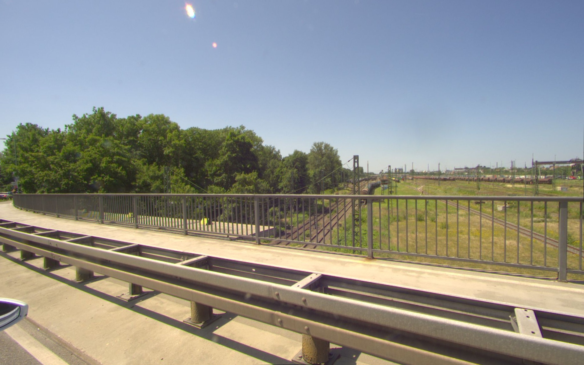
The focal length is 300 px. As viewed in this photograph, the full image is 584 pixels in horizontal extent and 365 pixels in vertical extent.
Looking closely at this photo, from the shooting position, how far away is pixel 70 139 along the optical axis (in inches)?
1778

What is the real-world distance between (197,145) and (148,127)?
39.4ft

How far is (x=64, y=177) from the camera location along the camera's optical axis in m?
37.2

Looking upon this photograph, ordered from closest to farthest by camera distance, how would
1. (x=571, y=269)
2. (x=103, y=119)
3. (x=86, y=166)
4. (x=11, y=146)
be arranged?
(x=571, y=269) → (x=86, y=166) → (x=11, y=146) → (x=103, y=119)

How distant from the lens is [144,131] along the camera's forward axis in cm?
6910

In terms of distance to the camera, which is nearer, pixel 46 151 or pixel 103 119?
pixel 46 151

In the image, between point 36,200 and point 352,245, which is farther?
point 352,245

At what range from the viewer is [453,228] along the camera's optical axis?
2046 inches

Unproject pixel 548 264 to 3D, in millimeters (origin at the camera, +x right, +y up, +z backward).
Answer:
(26043, -7508, -30354)

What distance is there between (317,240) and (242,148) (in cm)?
3222

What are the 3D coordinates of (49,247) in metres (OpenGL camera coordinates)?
(-3.62, -0.85, -4.45)

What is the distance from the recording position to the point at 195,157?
74.2 meters

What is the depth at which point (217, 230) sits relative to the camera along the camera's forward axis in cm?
697

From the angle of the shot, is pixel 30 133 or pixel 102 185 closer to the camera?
pixel 102 185

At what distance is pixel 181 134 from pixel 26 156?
2944 centimetres

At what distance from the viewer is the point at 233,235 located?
6452mm

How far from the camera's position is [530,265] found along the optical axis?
100 feet

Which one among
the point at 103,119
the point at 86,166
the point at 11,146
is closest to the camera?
the point at 86,166

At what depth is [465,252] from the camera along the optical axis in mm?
36632

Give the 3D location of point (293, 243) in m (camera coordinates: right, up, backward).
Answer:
(0.12, -8.00, -44.78)

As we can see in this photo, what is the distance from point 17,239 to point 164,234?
2.82 m

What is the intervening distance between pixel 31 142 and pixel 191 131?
3331cm

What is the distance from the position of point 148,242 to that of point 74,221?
6515mm
